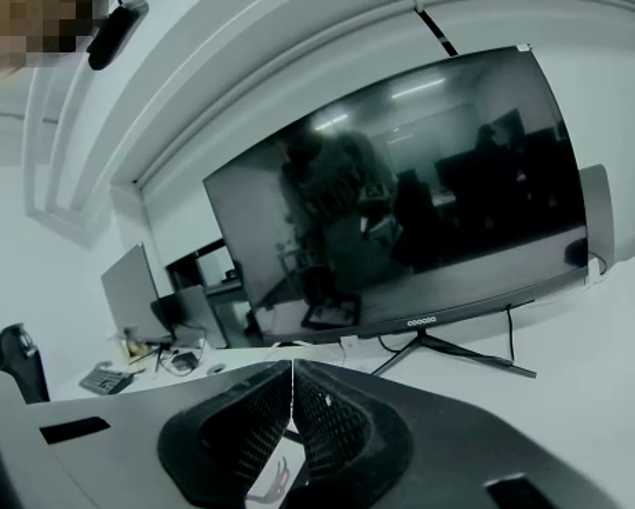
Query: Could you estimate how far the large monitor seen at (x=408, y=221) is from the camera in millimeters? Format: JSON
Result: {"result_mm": 276}
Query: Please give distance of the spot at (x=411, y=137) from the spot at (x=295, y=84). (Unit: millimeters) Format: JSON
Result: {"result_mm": 672}
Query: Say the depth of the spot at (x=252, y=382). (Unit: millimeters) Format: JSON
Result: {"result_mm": 75}
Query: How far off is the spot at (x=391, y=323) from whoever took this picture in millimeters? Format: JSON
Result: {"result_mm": 317}
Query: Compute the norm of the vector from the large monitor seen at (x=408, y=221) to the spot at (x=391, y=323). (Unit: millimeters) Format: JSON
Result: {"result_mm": 159}
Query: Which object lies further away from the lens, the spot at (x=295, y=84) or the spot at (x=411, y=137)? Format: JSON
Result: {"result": "spot at (x=295, y=84)"}
